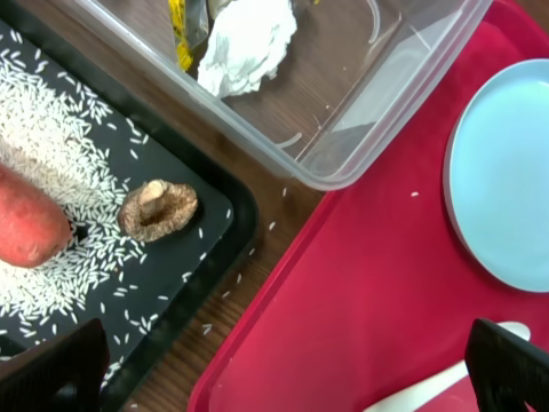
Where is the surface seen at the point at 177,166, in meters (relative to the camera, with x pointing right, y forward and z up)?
(-0.063, 0.245, 0.026)

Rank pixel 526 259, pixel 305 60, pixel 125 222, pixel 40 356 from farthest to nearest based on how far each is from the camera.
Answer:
pixel 526 259 → pixel 305 60 → pixel 125 222 → pixel 40 356

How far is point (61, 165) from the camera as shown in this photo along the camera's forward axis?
0.758 feet

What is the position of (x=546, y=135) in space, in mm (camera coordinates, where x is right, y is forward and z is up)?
(233, 306, 60)

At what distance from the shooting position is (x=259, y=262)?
260mm

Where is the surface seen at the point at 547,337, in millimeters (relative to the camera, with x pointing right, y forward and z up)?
(240, 312, -115)

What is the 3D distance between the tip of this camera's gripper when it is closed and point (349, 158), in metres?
0.103

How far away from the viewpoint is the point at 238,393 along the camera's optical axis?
25.6 centimetres

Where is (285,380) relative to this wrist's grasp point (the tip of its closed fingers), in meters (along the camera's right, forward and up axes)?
(0.005, 0.168, -0.090)

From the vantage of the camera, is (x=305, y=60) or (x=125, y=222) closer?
(x=125, y=222)

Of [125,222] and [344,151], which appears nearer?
[344,151]

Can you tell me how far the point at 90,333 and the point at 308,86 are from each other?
0.725 ft

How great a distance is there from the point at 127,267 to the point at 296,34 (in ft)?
0.641

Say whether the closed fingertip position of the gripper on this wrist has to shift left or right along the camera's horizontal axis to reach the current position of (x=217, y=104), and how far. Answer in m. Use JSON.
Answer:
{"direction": "left", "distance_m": 0.027}

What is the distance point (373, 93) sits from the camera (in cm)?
22.5

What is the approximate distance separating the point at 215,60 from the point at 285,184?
95 mm

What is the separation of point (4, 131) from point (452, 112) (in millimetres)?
309

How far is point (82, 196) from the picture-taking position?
234 mm

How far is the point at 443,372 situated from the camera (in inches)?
11.40

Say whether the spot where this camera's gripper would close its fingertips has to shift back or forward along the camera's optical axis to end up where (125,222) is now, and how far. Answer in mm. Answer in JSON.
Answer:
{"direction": "forward", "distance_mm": 117}

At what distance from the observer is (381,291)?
278 mm

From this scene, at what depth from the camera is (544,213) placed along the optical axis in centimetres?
30.7

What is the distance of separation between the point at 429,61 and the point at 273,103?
11.2cm

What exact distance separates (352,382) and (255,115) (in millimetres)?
209

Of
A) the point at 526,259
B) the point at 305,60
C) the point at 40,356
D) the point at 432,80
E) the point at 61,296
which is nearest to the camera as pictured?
the point at 40,356

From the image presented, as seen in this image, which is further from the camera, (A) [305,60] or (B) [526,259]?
(B) [526,259]

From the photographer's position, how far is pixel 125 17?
0.238 meters
